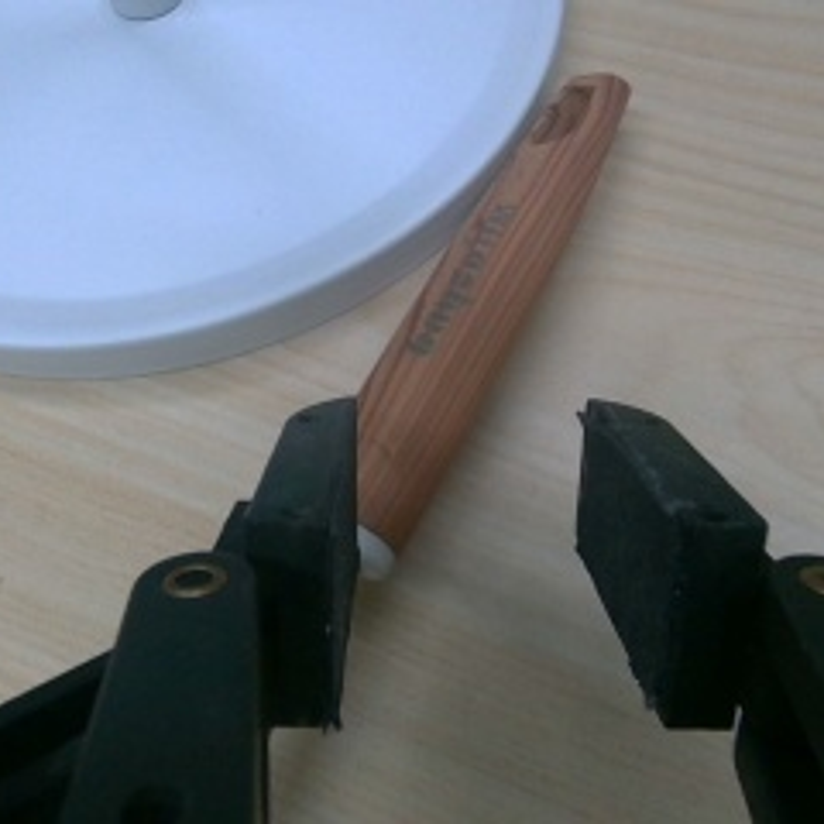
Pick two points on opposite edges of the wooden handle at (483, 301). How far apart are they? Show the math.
Actual size ≈ 1.9 cm
Opposite edges: (433, 274), (520, 321)
Size in the image = √((520 − 433)² + (321 − 274)²) = 99 px
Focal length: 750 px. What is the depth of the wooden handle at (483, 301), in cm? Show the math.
Distance from the camera = focal length × actual size ÷ size in the image = 750 × 1.9 ÷ 99 = 14.4 cm
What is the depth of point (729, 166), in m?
0.168
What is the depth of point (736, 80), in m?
0.179
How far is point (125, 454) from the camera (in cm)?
14.8
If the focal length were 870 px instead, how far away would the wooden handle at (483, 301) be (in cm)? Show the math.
Distance from the camera = focal length × actual size ÷ size in the image = 870 × 1.9 ÷ 99 = 16.7 cm
